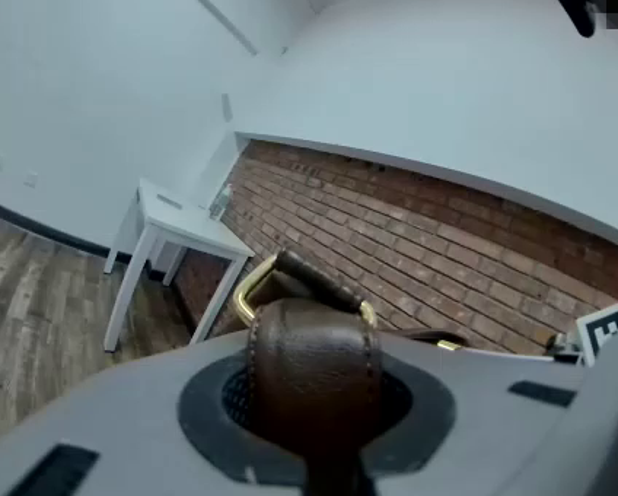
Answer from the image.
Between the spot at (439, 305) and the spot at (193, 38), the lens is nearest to the spot at (439, 305).
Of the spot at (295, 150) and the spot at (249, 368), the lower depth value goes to the spot at (249, 368).
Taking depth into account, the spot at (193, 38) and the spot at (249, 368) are 78 in apart.
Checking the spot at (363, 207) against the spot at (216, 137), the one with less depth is the spot at (363, 207).
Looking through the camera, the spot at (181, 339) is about 50 in away.
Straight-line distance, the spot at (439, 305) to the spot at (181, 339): 56 in.
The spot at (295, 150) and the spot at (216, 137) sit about 30 in from each other.
